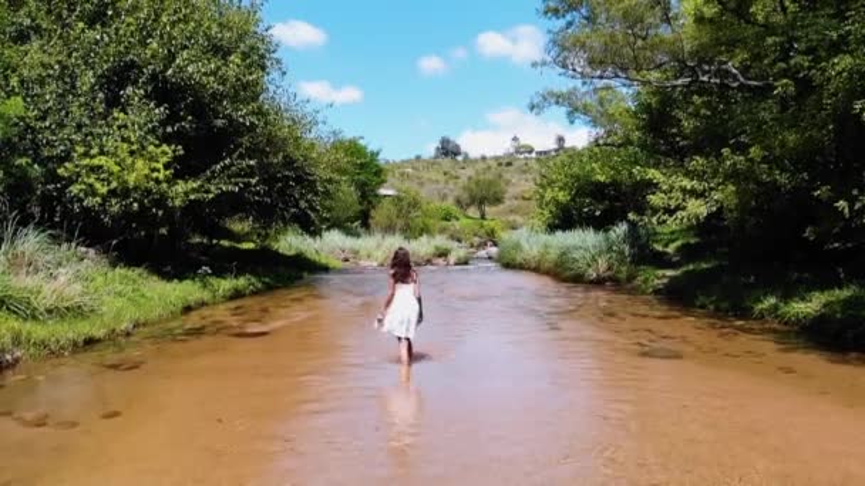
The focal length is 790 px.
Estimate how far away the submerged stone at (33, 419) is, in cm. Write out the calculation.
Endpoints: (12, 418), (49, 418)
True span ≈ 39.6 cm
Span in pixels = 49 - 12 = 37 px
Depth = focal length × true span / span in pixels = 790 × 39.6 / 37 = 845.5 cm
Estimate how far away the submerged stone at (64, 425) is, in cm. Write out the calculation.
Endpoints: (53, 425), (78, 424)
True span ≈ 25.9 cm
Span in pixels = √((78 - 53)² + (425 - 424)²) = 25 px
Depth = focal length × true span / span in pixels = 790 × 25.9 / 25 = 818.4 cm
